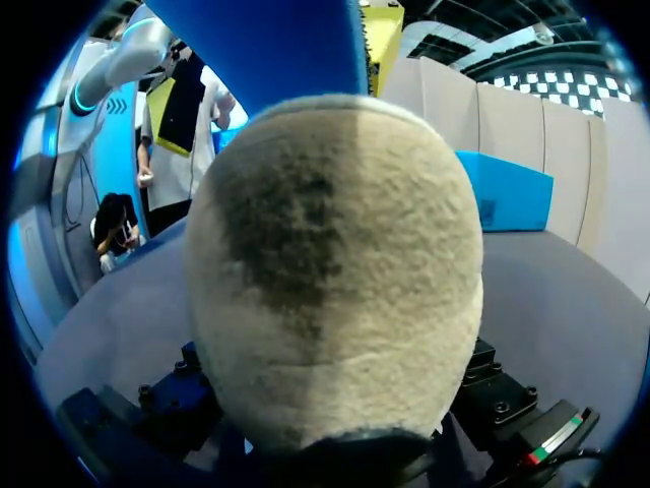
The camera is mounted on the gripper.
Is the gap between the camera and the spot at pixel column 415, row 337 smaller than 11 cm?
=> Yes.
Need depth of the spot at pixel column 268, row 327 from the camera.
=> Maybe 4.4 cm.
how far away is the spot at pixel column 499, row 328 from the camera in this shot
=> Roughly 13.0 cm from the viewpoint.
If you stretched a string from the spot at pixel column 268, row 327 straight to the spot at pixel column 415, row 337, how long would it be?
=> Estimated: 3.5 cm.
